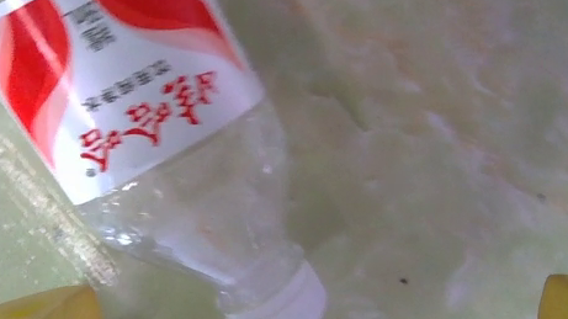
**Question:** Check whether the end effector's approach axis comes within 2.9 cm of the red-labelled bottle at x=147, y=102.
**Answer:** no

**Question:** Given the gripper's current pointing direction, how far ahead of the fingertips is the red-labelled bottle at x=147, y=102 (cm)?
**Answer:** 3.4 cm

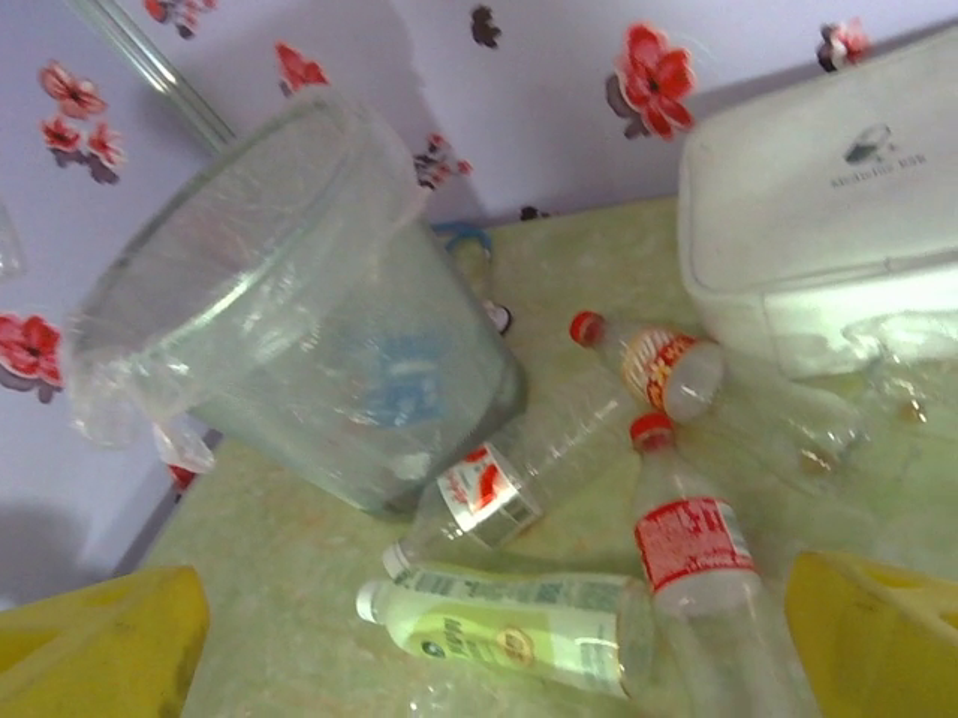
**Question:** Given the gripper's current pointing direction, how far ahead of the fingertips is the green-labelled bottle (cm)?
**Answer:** 17.9 cm

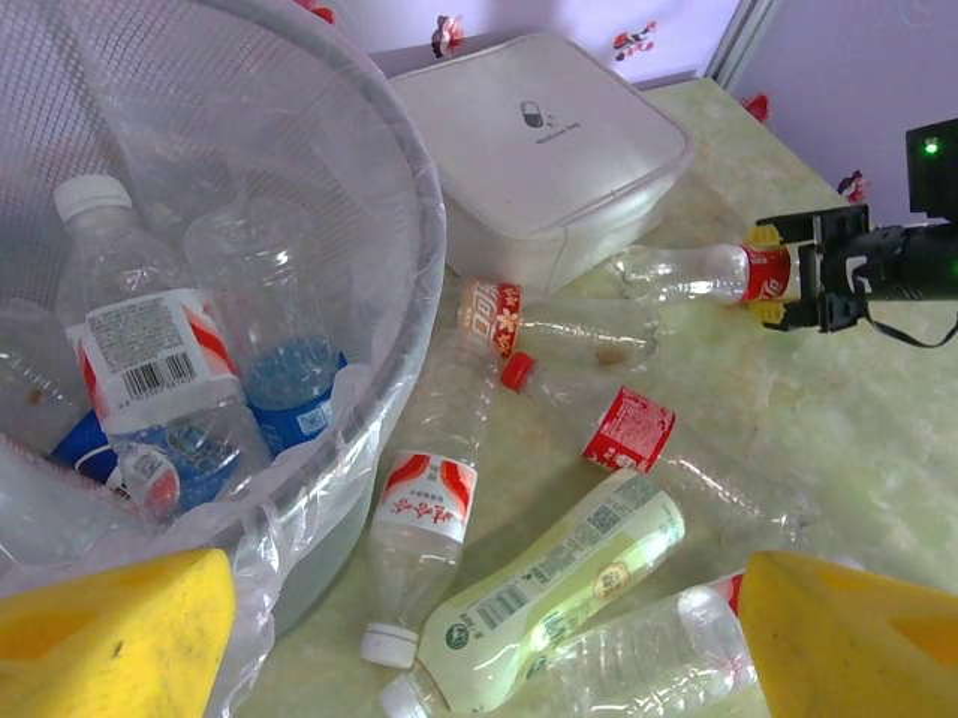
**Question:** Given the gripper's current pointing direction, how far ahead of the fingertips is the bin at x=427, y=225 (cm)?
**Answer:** 12.1 cm

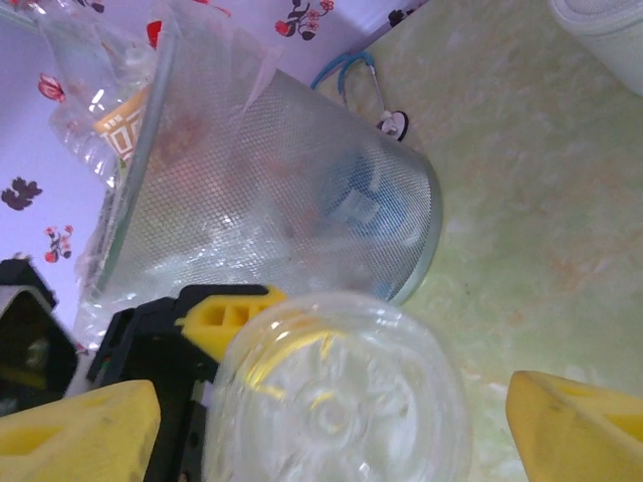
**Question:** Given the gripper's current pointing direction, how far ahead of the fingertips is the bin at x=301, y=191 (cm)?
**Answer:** 21.9 cm

